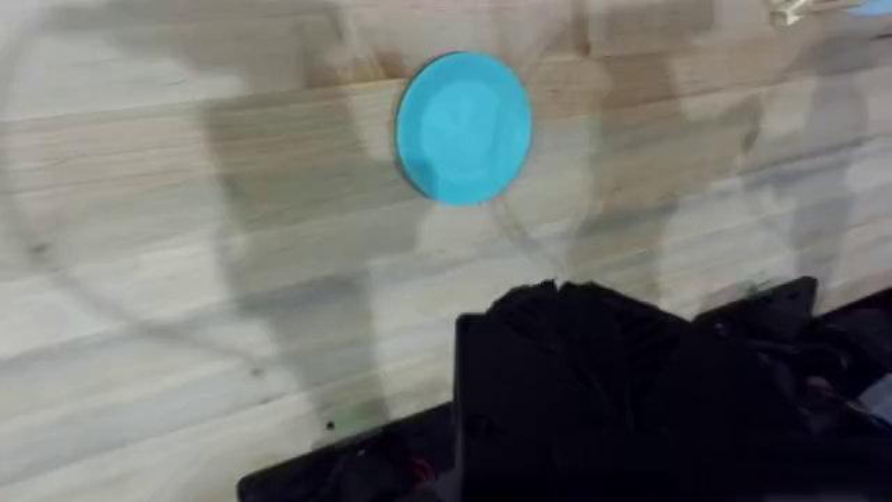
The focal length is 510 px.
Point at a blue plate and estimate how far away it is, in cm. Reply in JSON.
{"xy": [463, 117], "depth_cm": 39.4}
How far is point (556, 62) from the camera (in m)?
0.417
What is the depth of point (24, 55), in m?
0.286
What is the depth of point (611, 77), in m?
0.442
